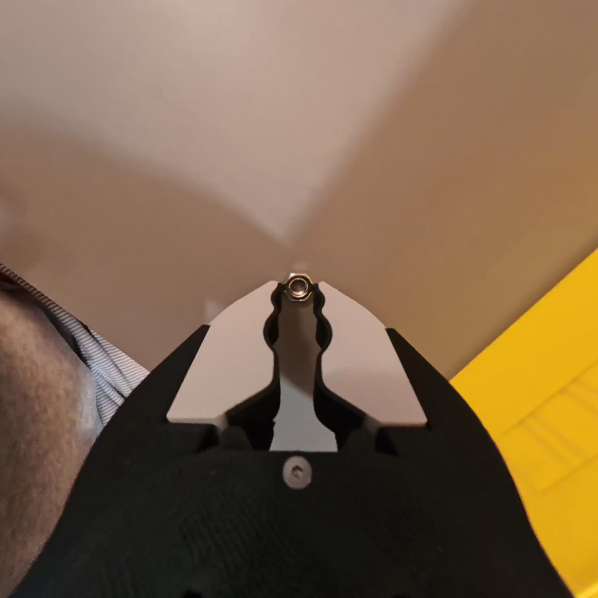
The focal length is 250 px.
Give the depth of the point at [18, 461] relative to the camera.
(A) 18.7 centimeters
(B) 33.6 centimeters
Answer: A
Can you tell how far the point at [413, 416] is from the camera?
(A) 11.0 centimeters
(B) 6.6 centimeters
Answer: B
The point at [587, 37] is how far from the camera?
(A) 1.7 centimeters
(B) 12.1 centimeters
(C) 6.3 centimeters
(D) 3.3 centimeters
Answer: B
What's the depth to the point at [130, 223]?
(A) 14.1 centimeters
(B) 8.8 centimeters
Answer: A
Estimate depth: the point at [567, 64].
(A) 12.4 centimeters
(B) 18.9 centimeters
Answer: A
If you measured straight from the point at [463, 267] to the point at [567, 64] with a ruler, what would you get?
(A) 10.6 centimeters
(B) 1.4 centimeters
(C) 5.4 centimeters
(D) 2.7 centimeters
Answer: A
